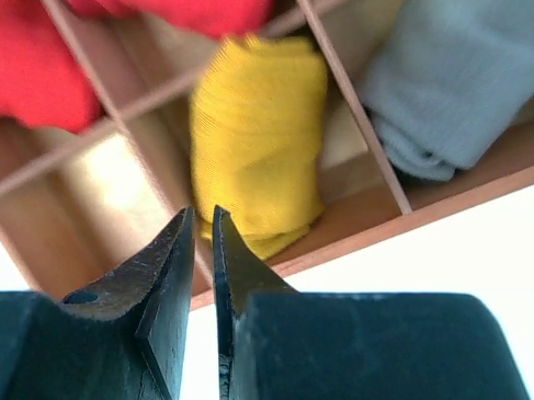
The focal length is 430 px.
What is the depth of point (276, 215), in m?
0.174
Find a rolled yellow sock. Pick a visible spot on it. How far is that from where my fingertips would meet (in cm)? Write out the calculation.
Where the fingertips would meet: at (202, 220), depth ≈ 14.9 cm
Rolled yellow sock: at (259, 141), depth ≈ 16.2 cm
Ahead = object depth − fingertip depth = 16.2 − 14.9 = 1.3 cm
Right of the fingertips ≈ 2.1 cm
Down from the fingertips ≈ -2.8 cm
Straight-line distance = √(ahead² + right² + down²) = √(1.3² + 2.1² + (-2.8)²) = 3.7 cm
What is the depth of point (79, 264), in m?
0.235
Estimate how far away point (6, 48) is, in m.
0.179
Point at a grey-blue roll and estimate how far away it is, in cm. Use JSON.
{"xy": [473, 70], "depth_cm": 14.5}
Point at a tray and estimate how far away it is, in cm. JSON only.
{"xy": [473, 196], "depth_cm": 15.6}
